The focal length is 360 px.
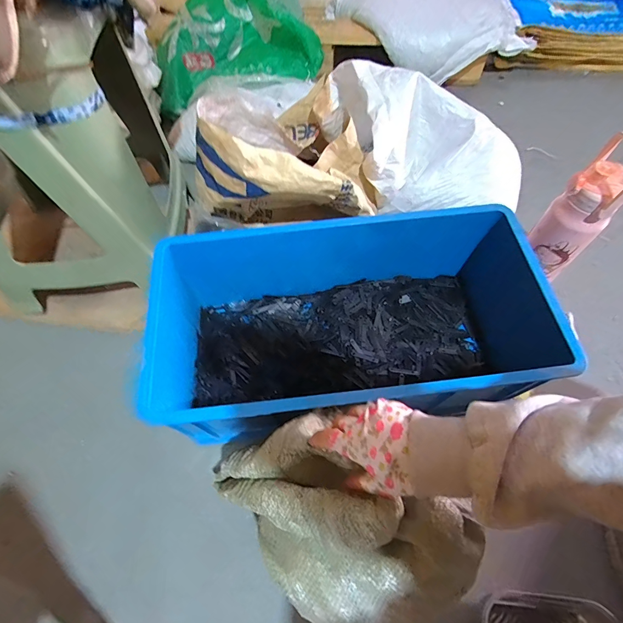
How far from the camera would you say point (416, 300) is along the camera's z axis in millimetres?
728

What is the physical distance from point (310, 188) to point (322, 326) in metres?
0.257

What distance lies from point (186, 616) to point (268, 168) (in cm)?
67.9

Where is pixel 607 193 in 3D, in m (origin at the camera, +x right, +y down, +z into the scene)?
(0.467, -0.186, 0.572)

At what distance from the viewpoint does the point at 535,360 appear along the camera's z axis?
649mm

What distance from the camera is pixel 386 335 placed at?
688mm

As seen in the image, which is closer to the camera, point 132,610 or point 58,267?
point 132,610

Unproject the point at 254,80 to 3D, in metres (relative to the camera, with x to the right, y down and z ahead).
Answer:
(-0.150, -0.607, 0.953)

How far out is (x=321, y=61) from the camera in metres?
0.995

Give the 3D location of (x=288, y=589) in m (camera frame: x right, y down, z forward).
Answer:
(-0.025, 0.303, 0.396)

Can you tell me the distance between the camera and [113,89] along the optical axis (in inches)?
27.97

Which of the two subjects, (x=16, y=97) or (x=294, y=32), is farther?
(x=294, y=32)

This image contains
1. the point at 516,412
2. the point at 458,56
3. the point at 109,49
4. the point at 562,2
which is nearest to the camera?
the point at 516,412

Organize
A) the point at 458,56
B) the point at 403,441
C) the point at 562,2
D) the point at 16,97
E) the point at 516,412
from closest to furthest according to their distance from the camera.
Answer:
the point at 516,412, the point at 403,441, the point at 16,97, the point at 458,56, the point at 562,2

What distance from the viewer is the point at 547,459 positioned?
0.917 ft

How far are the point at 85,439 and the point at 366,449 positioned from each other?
1.830 feet

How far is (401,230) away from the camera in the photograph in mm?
632

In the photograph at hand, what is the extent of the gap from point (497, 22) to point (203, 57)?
32.17 inches

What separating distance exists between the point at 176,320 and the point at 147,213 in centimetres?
19.7

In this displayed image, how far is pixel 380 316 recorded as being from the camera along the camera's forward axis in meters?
0.703

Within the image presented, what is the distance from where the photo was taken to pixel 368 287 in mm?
727

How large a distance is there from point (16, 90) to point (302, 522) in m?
0.602

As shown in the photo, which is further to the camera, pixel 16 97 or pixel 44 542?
pixel 44 542
